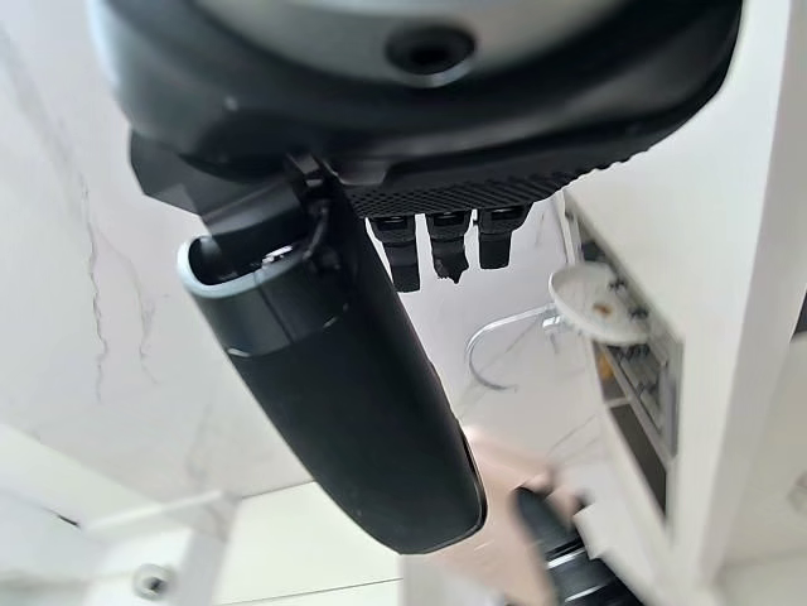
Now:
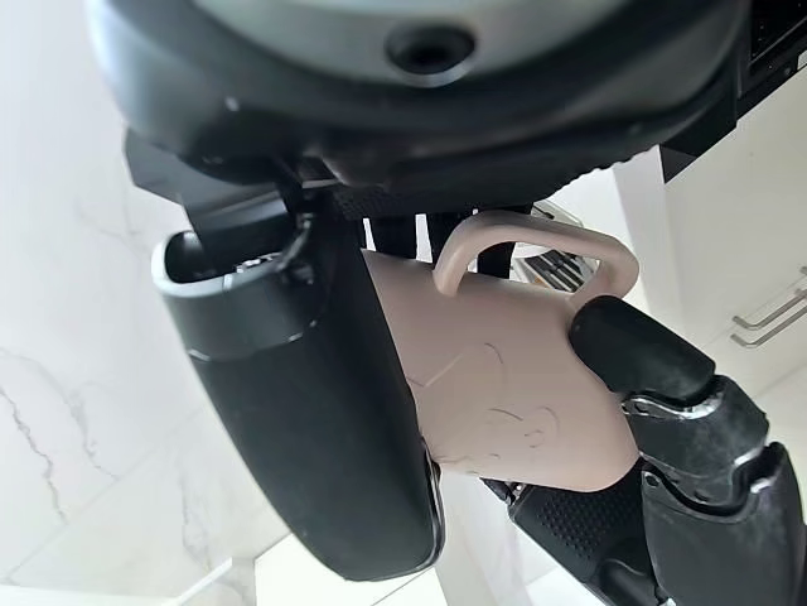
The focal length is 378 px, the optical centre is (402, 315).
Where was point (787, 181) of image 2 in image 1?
out of view
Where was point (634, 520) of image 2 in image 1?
out of view
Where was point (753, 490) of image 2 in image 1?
out of view
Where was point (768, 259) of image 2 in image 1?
out of view
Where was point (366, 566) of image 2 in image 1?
on the gripper
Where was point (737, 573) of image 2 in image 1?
out of view
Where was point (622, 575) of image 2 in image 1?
out of view
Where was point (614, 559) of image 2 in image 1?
out of view
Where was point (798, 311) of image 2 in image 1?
out of view
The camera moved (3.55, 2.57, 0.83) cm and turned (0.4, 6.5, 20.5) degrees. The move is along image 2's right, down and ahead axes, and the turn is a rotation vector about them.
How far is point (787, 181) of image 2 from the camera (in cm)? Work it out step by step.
In image 1: out of view, so can't triangulate
Depth ~ 39.4 cm
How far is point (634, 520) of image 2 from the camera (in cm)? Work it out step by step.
In image 1: out of view, so can't triangulate
Depth ~ 16.2 cm
